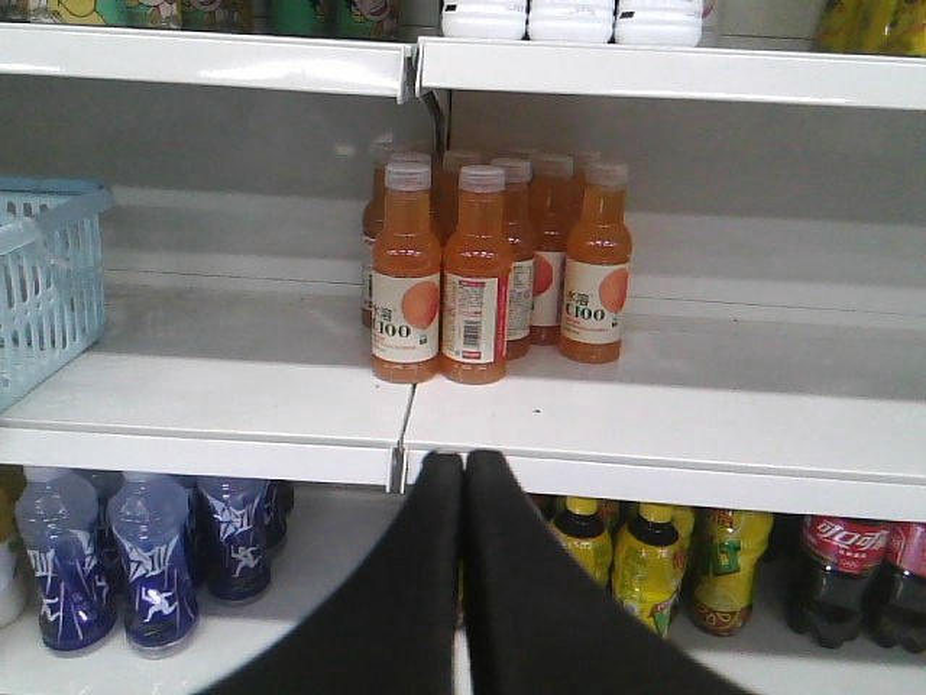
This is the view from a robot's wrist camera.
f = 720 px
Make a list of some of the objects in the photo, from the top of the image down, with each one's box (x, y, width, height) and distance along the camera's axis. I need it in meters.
- orange sauce bottle: [436, 151, 44, 92], 0.703 m
- orange sauce bottle: [530, 153, 43, 192], 0.725 m
- orange sauce bottle: [490, 158, 47, 203], 0.677 m
- orange sauce bottle: [558, 162, 74, 201], 0.691 m
- orange sauce bottle: [372, 162, 69, 222], 0.628 m
- orange sauce bottle: [440, 165, 74, 219], 0.632 m
- light blue plastic basket: [0, 177, 113, 234], 0.630 m
- blue plastic bottle: [16, 468, 100, 184], 0.680 m
- blue plastic bottle: [109, 472, 89, 185], 0.685 m
- blue plastic bottle: [197, 476, 74, 126], 0.790 m
- dark cola bottle: [786, 515, 102, 134], 0.737 m
- dark cola bottle: [868, 523, 58, 130], 0.749 m

